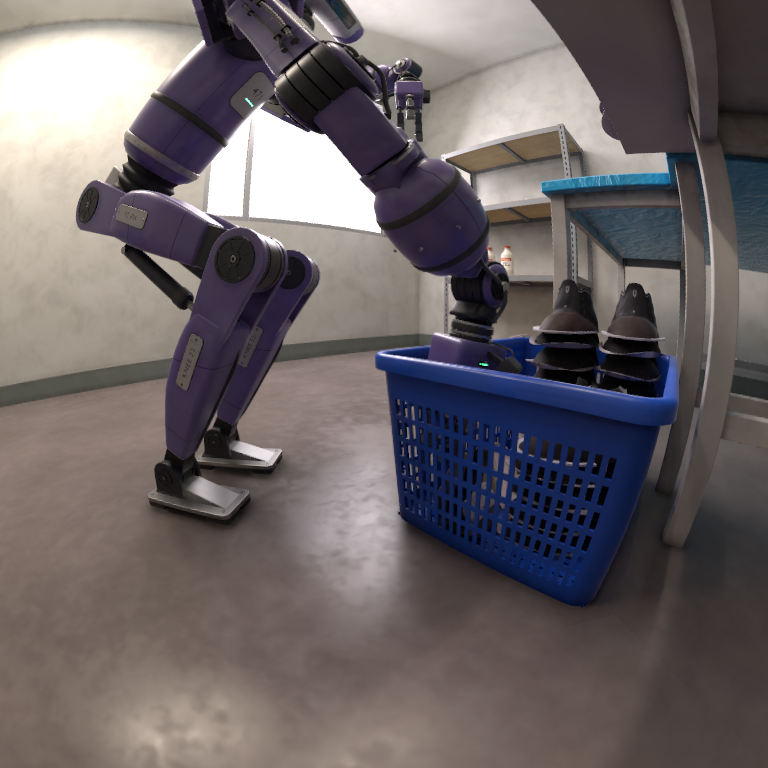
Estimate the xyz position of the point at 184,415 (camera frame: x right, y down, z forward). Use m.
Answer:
(-0.320, 0.051, 0.479)

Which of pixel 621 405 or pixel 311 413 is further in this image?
pixel 311 413

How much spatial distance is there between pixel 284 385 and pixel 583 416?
1.480 m

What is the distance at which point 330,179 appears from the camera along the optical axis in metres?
2.387

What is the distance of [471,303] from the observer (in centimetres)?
45.9

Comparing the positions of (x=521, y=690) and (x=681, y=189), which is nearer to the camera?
(x=521, y=690)

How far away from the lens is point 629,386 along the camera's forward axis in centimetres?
50.3

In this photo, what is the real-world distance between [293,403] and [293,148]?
2.090 meters

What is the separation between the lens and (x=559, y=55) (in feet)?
5.013

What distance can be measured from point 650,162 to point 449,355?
237.3 cm

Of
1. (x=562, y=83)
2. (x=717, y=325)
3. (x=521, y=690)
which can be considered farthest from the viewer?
(x=562, y=83)

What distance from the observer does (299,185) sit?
2.230 m

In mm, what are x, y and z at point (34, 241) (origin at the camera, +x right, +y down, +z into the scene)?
(-2009, -819, 1073)

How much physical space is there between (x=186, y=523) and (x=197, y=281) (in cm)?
181.9

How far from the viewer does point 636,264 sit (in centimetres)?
139.5

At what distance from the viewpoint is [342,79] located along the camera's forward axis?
0.241m

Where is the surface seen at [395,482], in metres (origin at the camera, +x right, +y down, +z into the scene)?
(0.024, 0.208, 0.696)

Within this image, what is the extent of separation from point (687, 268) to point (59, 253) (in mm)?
2634

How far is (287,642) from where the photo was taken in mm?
300

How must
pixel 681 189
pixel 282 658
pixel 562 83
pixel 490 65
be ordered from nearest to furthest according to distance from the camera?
pixel 282 658, pixel 681 189, pixel 562 83, pixel 490 65

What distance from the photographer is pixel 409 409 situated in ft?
1.576

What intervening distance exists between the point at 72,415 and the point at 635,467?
70.36 inches

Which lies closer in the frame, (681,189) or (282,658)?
(282,658)
